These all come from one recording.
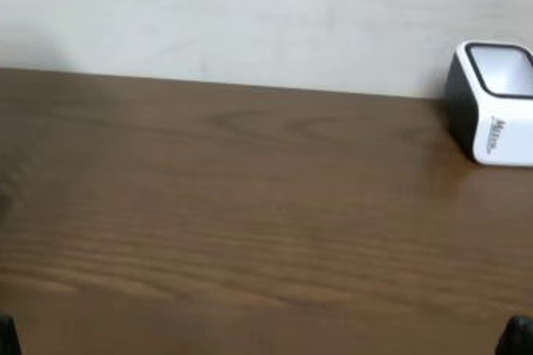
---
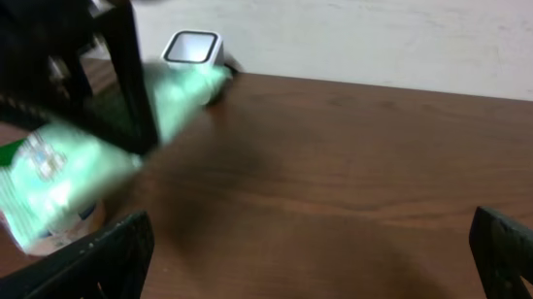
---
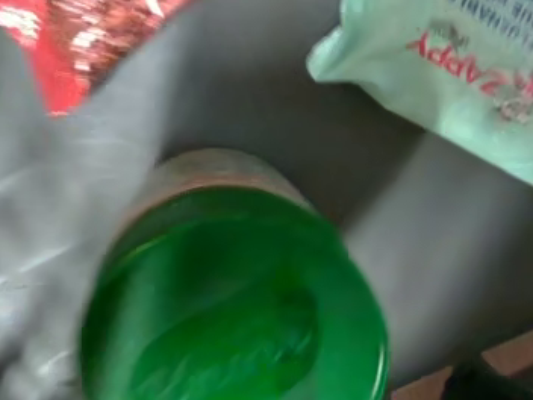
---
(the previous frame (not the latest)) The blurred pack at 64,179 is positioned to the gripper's left.
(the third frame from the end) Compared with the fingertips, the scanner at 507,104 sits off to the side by 23.3 cm to the right.
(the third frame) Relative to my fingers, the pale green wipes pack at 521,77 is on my right.
